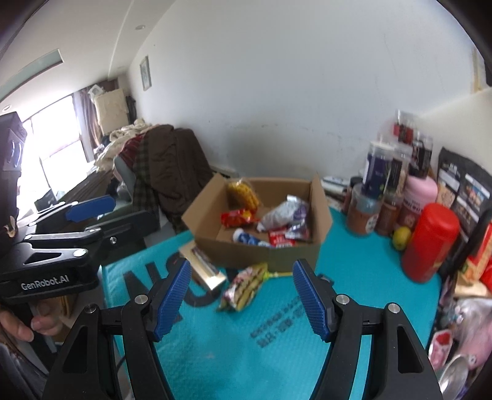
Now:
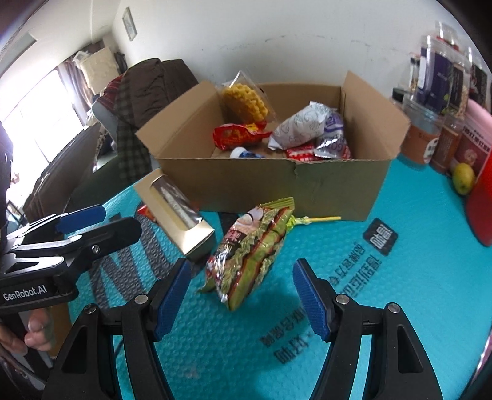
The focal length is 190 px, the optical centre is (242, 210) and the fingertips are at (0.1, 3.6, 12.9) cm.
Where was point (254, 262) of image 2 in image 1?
[247, 292]
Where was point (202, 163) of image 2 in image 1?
[219, 243]
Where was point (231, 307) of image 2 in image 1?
[234, 316]
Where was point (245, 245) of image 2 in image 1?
[244, 284]
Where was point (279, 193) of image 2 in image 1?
[261, 260]
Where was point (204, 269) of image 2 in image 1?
[217, 299]
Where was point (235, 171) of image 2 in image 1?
[238, 248]
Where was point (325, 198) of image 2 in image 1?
[286, 263]
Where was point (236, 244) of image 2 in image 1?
[239, 284]
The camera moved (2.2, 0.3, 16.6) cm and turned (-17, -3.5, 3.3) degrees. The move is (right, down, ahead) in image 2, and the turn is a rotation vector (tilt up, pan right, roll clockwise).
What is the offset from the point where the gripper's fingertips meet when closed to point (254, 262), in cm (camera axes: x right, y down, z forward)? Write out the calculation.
Match in image 1: (247, 292)
Lens distortion: too large to triangulate
Depth ~ 13.2 cm
Right of the camera = (x - centre x) * depth / focal length = (254 - 242) * 13.2 / 190 = 0.8 cm
Down from the camera = (y - centre y) * depth / focal length = (262 - 210) * 13.2 / 190 = 3.6 cm
Offset = (right, down, depth) - fingertips = (0.8, 3.6, 13.2) - (0.1, 3.6, 12.9) = (0.7, 0.0, 0.3) cm
If I closed now, would that point be between the fingertips? yes
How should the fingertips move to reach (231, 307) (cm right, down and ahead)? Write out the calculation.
Match in image 1: (234, 316)
Lens distortion: too large to triangulate
Depth ~ 11.0 cm
Right of the camera ~ -0.7 cm
Down from the camera ~ 6.2 cm
Offset = (right, down, depth) - fingertips = (-0.7, 6.2, 11.0) - (0.1, 3.6, 12.9) = (-0.8, 2.6, -1.9) cm
If I closed now, would that point be between the fingertips? no
